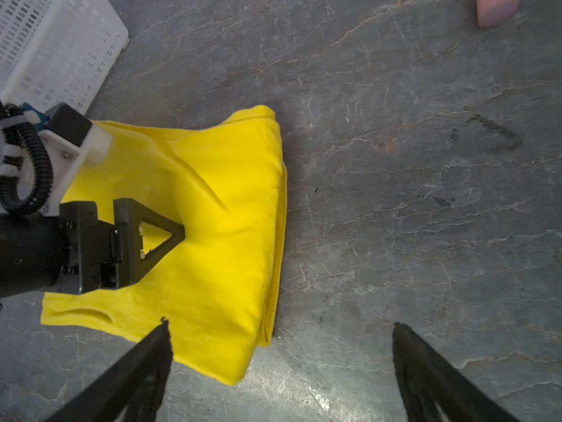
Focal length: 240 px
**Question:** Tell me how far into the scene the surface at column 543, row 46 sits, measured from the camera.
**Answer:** 194 mm

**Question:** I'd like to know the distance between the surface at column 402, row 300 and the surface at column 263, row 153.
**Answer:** 174 mm

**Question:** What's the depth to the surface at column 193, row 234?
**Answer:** 254 mm

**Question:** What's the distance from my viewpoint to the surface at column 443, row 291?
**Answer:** 191 mm

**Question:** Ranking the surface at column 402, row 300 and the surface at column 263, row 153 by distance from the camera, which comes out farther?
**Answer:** The surface at column 263, row 153

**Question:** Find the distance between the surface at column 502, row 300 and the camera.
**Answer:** 177 mm

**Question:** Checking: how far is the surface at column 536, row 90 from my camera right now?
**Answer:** 190 mm

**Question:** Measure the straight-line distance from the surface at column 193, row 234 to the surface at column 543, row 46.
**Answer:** 353 mm

